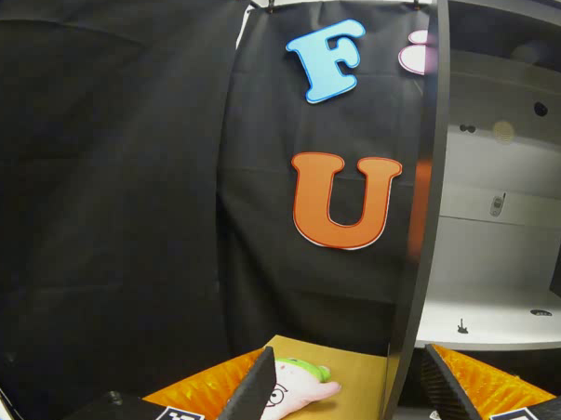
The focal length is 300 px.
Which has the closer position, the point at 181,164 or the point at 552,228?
the point at 552,228

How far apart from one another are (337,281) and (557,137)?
2.321ft

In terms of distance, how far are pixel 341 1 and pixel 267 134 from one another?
2.102ft

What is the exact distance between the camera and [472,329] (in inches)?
12.79

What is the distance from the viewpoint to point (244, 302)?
926mm

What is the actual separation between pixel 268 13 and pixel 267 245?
0.97 meters

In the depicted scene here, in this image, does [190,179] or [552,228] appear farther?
[190,179]

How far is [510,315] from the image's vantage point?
347 mm

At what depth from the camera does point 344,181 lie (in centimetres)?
79.5

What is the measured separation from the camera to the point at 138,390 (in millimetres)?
669

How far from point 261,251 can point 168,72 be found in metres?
0.65

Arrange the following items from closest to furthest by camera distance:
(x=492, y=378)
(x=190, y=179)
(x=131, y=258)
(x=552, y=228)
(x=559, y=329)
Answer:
(x=492, y=378) < (x=559, y=329) < (x=552, y=228) < (x=131, y=258) < (x=190, y=179)

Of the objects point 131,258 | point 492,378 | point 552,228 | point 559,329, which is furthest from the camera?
point 131,258

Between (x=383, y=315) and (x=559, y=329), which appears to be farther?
(x=383, y=315)

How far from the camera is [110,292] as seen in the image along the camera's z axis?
65.1 centimetres

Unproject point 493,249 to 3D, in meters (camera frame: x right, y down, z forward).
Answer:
(0.425, 0.090, 0.482)

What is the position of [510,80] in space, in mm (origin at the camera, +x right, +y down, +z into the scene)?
(481, -348, 455)

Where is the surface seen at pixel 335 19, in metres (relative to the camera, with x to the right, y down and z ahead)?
(0.135, -0.758, 0.833)

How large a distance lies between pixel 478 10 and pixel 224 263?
968 mm

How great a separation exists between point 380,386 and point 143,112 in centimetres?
97.7

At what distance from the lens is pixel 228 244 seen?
92.9 centimetres

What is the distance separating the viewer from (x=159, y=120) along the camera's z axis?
28.57 inches

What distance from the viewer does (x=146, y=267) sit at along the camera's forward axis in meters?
0.73
